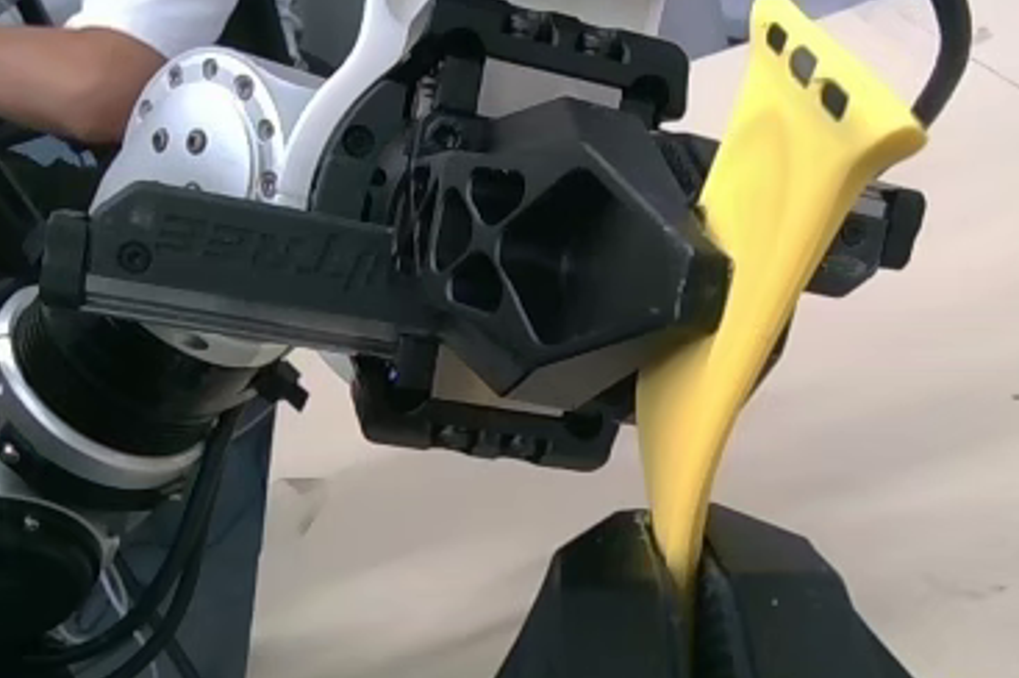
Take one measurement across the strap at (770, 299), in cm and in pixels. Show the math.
Actual size ≈ 4.1 cm
Endpoints: (682, 592), (846, 49)
Size in pixels = √((846 − 682)² + (592 − 49)²) = 567 px
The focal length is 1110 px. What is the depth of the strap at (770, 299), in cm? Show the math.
Depth = focal length × actual size / size in pixels = 1110 × 4.1 / 567 = 8.0 cm
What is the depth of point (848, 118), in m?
0.076
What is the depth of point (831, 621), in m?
0.075
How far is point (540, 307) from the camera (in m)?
0.120
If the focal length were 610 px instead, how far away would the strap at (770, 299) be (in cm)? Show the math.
Depth = focal length × actual size / size in pixels = 610 × 4.1 / 567 = 4.4 cm
